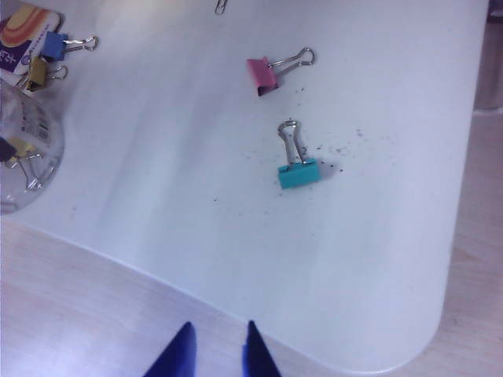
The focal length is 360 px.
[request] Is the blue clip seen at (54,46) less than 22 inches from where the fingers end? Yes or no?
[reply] Yes
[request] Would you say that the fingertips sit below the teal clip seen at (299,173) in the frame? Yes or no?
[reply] Yes
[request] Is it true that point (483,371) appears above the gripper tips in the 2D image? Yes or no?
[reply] No
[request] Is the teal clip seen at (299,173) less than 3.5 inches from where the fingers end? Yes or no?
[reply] No
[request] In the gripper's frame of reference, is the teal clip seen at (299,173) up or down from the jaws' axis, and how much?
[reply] Down 1.2 inches
